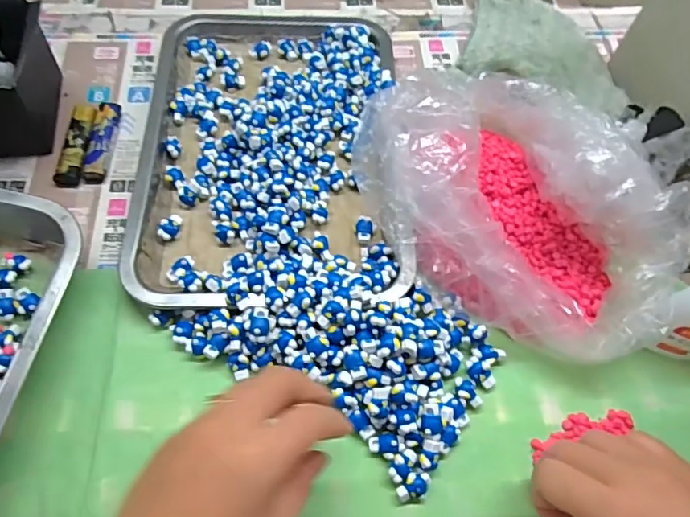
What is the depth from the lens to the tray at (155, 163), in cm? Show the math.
Opposite edges: (226, 14), (226, 307)
Actual size across the line of sight ≈ 24.2 cm
Apparent size = 307 - 14 = 293 px
Focal length ≈ 500 px
Depth = focal length × actual size / apparent size = 500 × 24.2 / 293 = 41.3 cm
